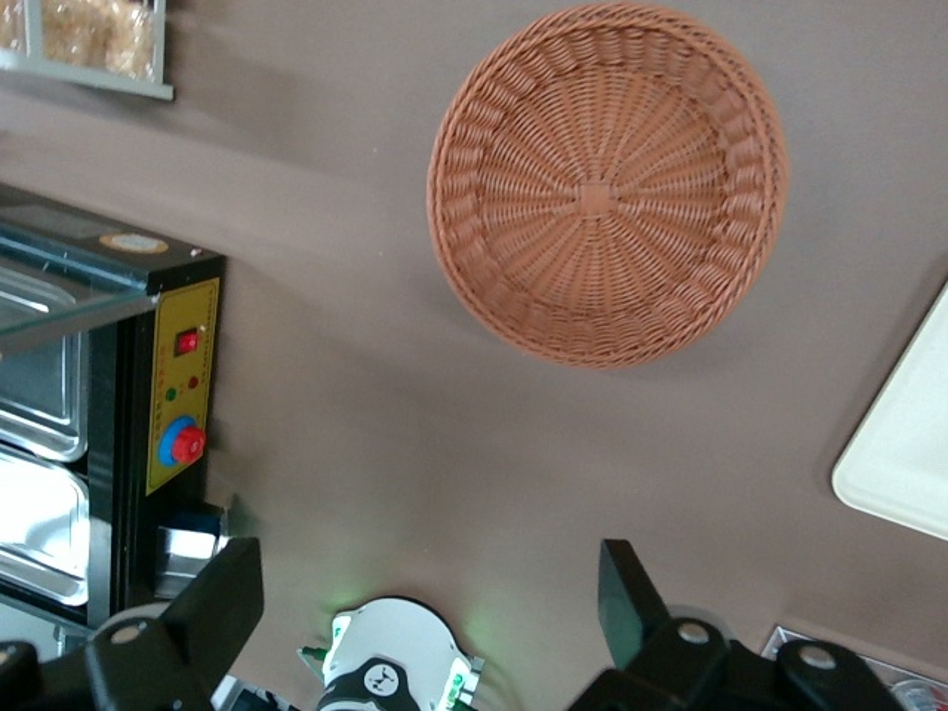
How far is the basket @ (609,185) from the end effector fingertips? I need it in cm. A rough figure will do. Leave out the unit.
43
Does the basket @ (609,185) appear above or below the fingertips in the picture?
above
